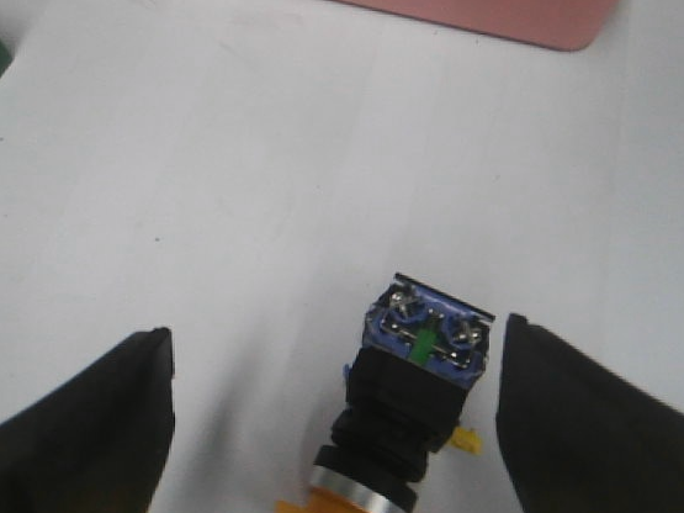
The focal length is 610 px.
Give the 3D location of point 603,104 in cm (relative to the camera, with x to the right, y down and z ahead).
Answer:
(10.4, -6.1, 24.3)

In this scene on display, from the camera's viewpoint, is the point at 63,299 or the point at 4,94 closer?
the point at 63,299

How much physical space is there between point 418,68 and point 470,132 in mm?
36

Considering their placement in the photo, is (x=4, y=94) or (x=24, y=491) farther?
(x=4, y=94)

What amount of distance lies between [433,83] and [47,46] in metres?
0.16

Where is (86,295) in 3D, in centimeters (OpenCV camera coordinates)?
(-8.8, 1.3, 21.0)

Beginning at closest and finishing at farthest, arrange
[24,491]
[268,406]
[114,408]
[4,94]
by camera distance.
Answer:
[24,491] < [114,408] < [268,406] < [4,94]

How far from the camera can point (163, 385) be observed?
0.373 feet

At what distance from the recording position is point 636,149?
236 millimetres

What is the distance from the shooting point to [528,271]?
0.707 feet

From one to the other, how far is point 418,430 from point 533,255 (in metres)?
0.10

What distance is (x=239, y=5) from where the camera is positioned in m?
0.26

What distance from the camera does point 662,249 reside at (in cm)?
21.9

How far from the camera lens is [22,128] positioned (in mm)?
237

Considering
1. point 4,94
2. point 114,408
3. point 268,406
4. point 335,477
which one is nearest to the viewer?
point 114,408

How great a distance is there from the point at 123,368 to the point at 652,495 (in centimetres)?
7.5

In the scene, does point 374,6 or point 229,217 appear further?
point 374,6

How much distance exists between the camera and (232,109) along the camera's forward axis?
0.24m

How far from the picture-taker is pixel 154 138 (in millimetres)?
235

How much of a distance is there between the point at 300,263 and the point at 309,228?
0.046ft

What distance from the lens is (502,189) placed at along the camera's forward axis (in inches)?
8.98

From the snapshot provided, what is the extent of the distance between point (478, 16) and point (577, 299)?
4.61 inches

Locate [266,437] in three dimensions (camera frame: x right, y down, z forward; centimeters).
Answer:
(-2.4, 5.6, 19.3)
